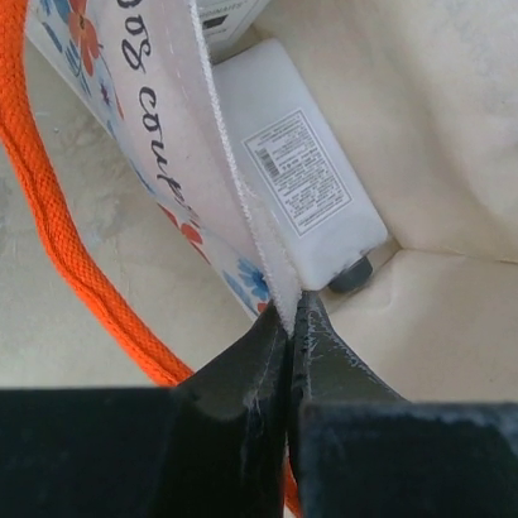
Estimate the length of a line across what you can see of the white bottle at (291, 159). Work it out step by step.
Actual span ~ 17.4 cm
Edges: (236, 57), (359, 285)
Apparent span = sqrt((359 - 236)**2 + (285 - 57)**2) = 259 px
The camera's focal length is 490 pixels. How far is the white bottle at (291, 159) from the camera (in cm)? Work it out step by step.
Distance = focal length * actual span / apparent span = 490 * 17.4 / 259 = 32.9 cm
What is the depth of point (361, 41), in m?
0.27
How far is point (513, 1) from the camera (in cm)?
19.4
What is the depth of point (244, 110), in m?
0.32
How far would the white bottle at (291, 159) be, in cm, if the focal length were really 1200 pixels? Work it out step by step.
Distance = focal length * actual span / apparent span = 1200 * 17.4 / 259 = 80.6 cm
